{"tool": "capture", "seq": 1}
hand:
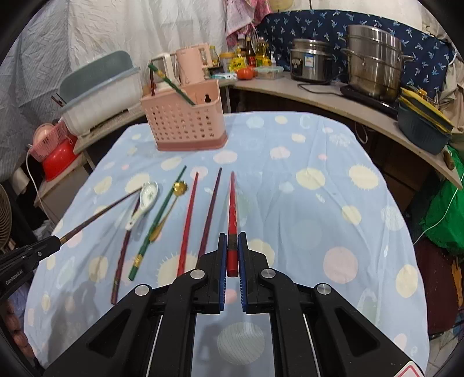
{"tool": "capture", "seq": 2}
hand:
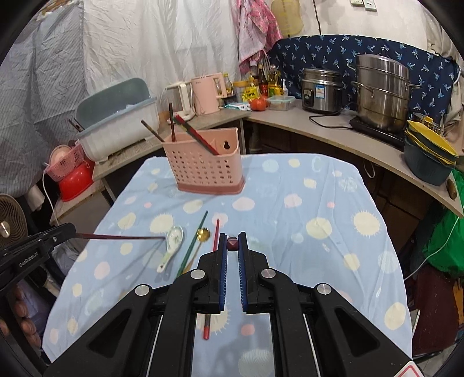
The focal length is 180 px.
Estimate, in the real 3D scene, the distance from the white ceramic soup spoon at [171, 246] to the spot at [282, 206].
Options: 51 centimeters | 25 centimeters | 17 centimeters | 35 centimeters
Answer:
25 centimeters
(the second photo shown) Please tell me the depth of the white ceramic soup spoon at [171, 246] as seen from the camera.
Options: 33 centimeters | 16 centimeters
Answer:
33 centimeters
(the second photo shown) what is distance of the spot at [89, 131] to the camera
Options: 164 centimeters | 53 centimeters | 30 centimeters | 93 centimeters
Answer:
53 centimeters
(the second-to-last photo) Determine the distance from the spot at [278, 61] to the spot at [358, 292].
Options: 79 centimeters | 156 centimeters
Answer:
156 centimeters
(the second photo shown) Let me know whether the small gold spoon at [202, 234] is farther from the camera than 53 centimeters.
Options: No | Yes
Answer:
No
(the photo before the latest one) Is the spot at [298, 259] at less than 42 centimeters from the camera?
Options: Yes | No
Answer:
Yes
